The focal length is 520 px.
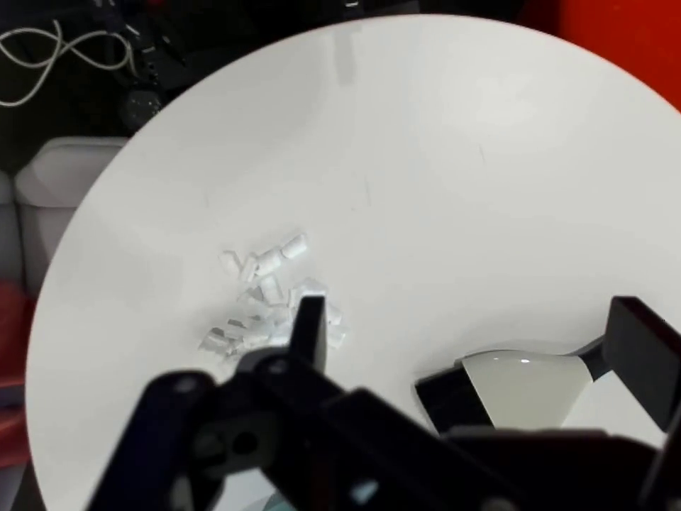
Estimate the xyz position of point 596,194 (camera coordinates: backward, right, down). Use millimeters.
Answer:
(-574, 290, -68)

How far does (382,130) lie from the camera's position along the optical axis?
1.846 feet

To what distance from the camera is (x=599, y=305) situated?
59.8 cm

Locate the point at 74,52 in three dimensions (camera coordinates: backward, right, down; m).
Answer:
(-1.294, -0.641, -0.491)

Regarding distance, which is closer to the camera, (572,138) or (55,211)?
(572,138)

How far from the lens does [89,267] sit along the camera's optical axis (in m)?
0.584

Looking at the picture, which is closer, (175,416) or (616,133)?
(175,416)

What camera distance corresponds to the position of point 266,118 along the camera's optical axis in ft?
1.834

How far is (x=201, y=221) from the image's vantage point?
577mm

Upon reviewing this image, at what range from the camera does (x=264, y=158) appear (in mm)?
567

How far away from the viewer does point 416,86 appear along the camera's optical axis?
1.819ft

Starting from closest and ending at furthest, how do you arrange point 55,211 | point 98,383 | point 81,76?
point 98,383
point 55,211
point 81,76

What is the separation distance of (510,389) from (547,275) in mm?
139

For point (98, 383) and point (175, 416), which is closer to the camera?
point (175, 416)

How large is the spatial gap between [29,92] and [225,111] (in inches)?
39.95

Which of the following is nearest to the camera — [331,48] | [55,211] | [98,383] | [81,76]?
[331,48]

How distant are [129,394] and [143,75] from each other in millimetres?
951

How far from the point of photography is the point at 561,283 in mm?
593

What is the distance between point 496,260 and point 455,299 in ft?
0.217

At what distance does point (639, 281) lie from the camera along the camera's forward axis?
1.943ft

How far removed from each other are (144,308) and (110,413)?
0.440 ft

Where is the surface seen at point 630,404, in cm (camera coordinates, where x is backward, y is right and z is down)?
(-62.1, 35.6, 18.3)

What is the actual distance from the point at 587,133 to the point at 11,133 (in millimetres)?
1335
